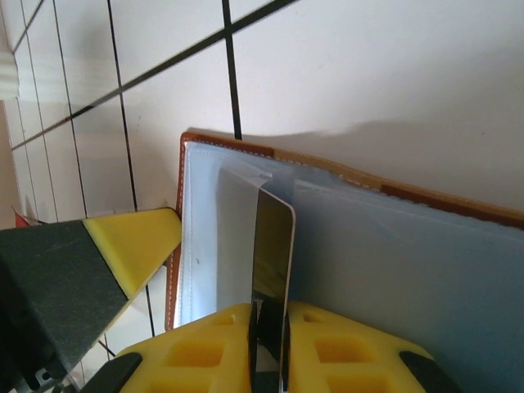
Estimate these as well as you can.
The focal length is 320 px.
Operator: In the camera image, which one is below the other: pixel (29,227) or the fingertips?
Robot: the fingertips
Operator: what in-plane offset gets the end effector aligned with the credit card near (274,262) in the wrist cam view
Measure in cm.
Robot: 0.2 right and 1.6 up
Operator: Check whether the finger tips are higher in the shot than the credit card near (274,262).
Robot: no
